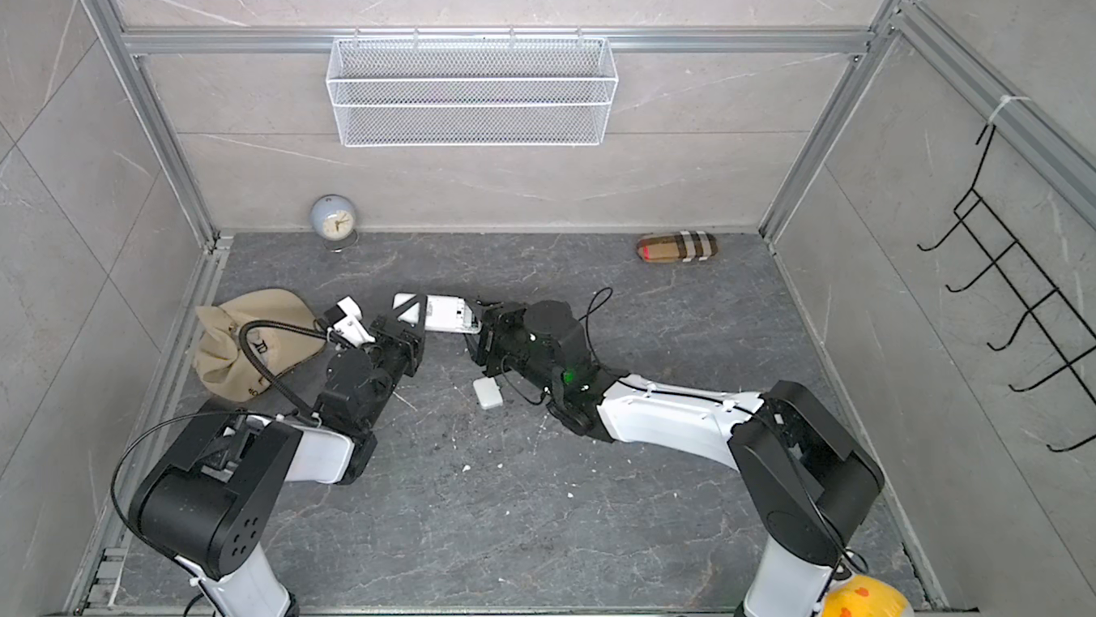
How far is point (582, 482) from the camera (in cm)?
90.2
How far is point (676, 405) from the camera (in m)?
0.59
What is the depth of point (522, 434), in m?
0.95
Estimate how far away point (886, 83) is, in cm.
95.8
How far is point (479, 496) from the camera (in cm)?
88.6
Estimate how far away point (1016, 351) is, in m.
0.72
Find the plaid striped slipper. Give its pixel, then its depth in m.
(688, 246), 1.162 m
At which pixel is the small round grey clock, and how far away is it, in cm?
(333, 216), 115.9 cm
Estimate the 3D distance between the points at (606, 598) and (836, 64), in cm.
92.2
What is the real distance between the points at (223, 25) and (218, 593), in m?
0.80
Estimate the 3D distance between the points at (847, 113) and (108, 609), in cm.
138.4
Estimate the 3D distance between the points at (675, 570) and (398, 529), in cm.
39.1
